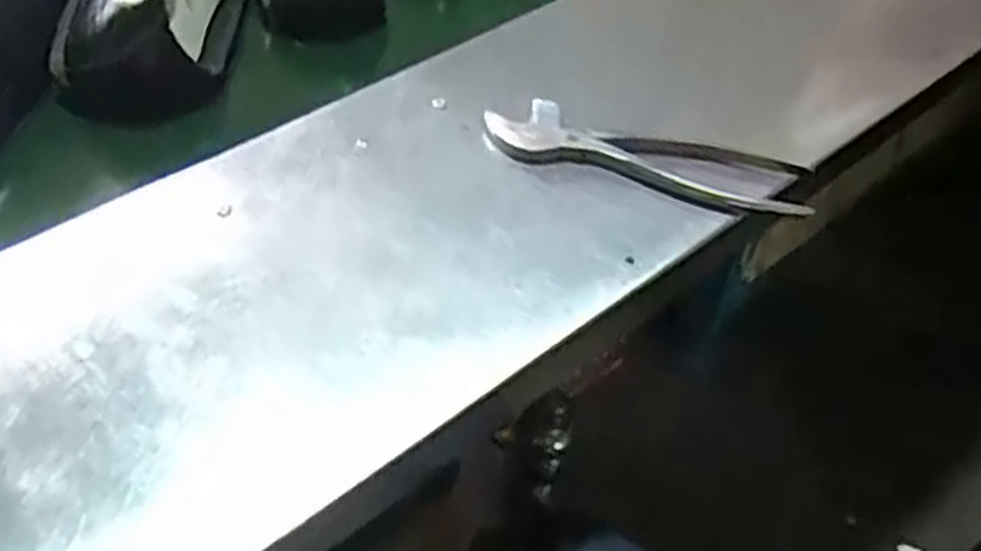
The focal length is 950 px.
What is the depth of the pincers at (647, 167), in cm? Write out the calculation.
Edge pixels: (483, 122), (812, 208)
True size: about 20.4 cm
Size in the image = sqrt((812 - 483)^2 + (208 - 122)^2) = 340 px
Depth = focal length * true size / size in the image = 950 * 20.4 / 340 = 57.0 cm
